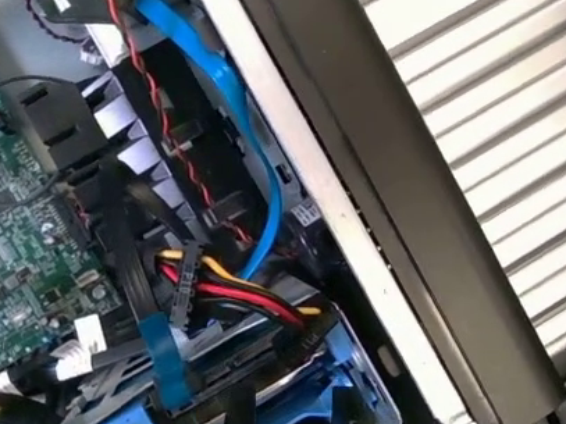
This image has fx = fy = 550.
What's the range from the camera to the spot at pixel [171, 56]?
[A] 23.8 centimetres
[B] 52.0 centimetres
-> [A] 23.8 centimetres
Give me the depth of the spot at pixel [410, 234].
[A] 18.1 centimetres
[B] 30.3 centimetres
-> [A] 18.1 centimetres
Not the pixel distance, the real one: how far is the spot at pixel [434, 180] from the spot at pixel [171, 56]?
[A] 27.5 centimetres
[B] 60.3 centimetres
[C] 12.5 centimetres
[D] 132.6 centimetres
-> [C] 12.5 centimetres
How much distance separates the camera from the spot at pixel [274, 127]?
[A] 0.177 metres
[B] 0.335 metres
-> [A] 0.177 metres
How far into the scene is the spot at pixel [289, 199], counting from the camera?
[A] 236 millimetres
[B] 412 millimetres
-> [A] 236 millimetres
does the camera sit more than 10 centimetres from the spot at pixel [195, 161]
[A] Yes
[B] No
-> [A] Yes
